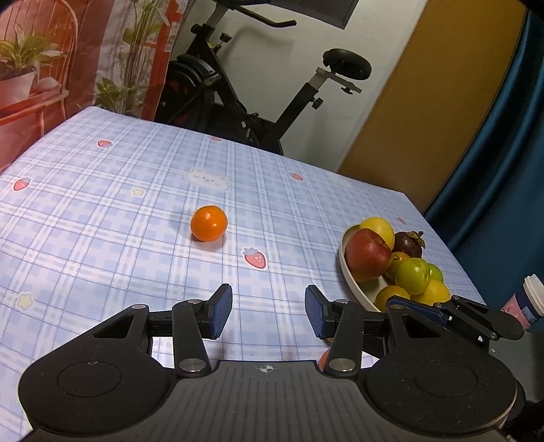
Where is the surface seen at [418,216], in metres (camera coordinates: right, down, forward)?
(0.404, -0.034, 0.596)

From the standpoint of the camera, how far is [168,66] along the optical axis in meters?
0.981

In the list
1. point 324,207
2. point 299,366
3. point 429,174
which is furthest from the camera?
point 429,174

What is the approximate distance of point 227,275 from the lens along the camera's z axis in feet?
0.791

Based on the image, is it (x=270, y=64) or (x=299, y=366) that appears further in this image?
(x=270, y=64)

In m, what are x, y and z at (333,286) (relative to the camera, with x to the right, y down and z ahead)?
(0.076, 0.066, 0.283)

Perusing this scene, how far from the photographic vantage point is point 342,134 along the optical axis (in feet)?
4.082

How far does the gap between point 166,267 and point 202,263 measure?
0.120 ft

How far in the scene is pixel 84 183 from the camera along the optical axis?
25.0 cm

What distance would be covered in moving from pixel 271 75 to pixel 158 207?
1.194 m

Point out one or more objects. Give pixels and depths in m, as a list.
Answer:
- cream bowl (350, 279): 0.265 m

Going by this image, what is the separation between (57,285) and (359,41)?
4.586 feet

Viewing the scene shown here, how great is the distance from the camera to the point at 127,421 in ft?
0.117

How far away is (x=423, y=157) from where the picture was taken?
624 millimetres

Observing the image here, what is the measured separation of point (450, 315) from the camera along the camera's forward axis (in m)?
0.162

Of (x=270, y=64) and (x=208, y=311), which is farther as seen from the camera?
(x=270, y=64)

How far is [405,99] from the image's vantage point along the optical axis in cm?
55.8

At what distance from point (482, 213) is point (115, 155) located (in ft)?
2.802
